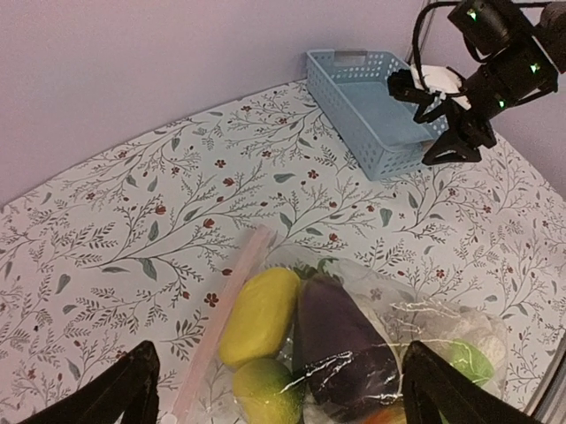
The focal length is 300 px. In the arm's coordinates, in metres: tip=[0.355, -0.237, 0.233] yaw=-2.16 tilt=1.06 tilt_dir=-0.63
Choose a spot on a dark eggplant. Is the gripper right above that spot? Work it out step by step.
Dark eggplant: pixel (347, 362)
Going straight down, the gripper lands at: (266, 382)
Gap right in the image ≈ 0.057 m
Gap up in the image ≈ 0.013 m
Image right, in the arm's axes = (cos(yaw), sin(yaw)) = (cos(-2.16), sin(-2.16)) = (-0.556, -0.831)
Image up, in the arm's axes = (-sin(yaw), cos(yaw)) = (0.831, -0.556)
Move = gap right × image right + gap up × image up = 0.057 × (-0.556, -0.831) + 0.013 × (0.831, -0.556) = (-0.021, -0.055) m
New position = tip + move = (0.355, -0.237) + (-0.021, -0.055) = (0.334, -0.292) m
Distance to move = √((-0.021)² + (-0.055)²) = 0.059 m
Lined up (within 0.02 m)? 0.059 ≥ 0.02, so no
